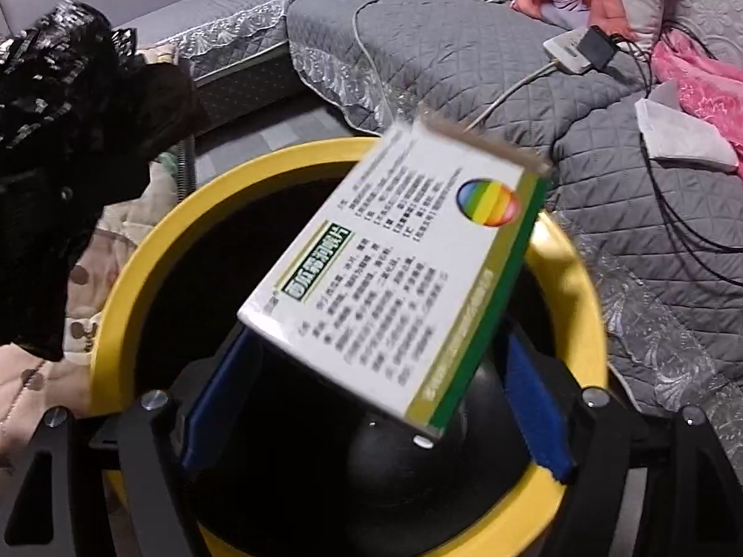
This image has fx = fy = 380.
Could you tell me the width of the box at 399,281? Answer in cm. My estimate is 6.4 centimetres.
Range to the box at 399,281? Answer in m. Approximately 0.103 metres.
